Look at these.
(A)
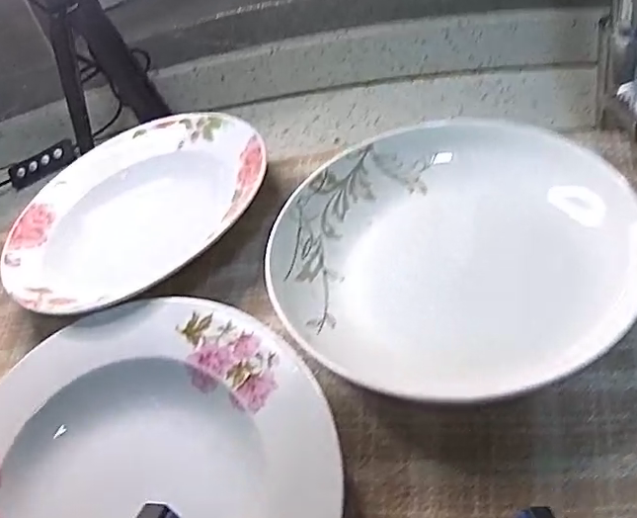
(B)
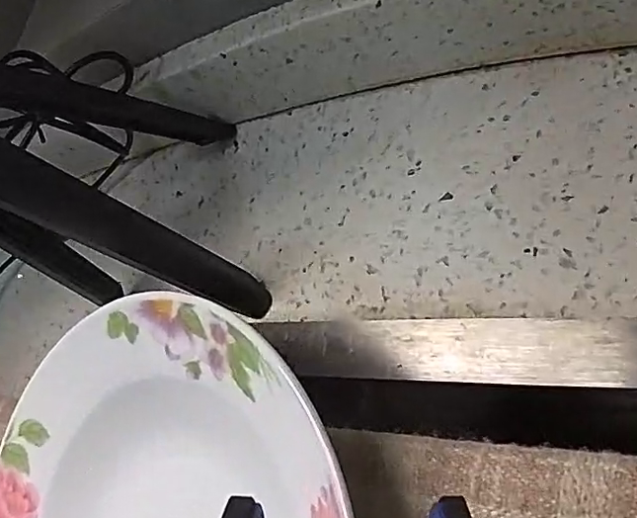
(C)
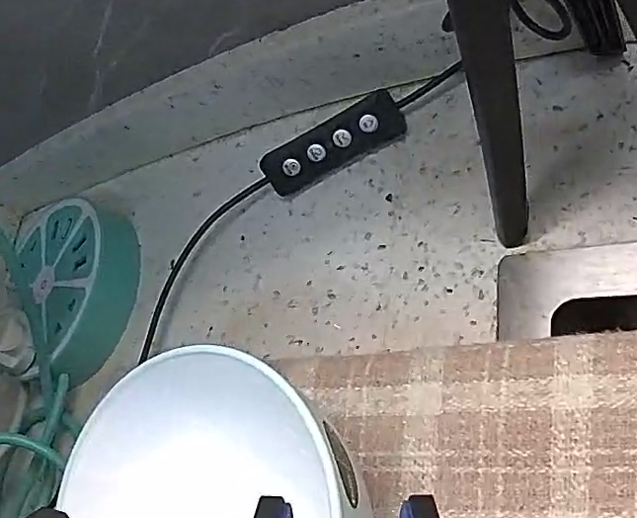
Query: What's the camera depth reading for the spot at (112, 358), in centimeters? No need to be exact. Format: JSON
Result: {"value_cm": 33}
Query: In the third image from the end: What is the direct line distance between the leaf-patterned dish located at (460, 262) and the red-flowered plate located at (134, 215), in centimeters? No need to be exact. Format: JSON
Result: {"value_cm": 22}
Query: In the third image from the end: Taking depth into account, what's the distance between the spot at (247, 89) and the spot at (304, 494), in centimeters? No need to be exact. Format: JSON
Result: {"value_cm": 38}
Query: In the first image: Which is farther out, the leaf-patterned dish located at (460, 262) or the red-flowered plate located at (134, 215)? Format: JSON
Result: {"value": "red-flowered plate"}
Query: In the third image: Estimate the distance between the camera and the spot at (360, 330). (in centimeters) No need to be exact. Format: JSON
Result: {"value_cm": 25}
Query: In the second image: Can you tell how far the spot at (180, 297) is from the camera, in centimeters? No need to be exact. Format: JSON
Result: {"value_cm": 17}
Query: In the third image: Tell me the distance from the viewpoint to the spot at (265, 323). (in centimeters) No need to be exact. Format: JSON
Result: {"value_cm": 28}
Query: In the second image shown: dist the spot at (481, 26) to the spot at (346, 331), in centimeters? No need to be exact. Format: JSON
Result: {"value_cm": 12}
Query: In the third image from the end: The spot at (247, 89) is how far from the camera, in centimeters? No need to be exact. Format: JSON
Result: {"value_cm": 51}
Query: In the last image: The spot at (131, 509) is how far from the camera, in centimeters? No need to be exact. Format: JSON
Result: {"value_cm": 18}
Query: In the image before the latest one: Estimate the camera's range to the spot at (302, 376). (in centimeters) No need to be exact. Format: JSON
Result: {"value_cm": 21}
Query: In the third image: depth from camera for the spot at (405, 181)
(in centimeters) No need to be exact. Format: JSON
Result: {"value_cm": 26}
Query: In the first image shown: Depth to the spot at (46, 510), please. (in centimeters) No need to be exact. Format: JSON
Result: {"value_cm": 25}
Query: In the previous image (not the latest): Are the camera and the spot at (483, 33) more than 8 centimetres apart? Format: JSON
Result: {"value": true}
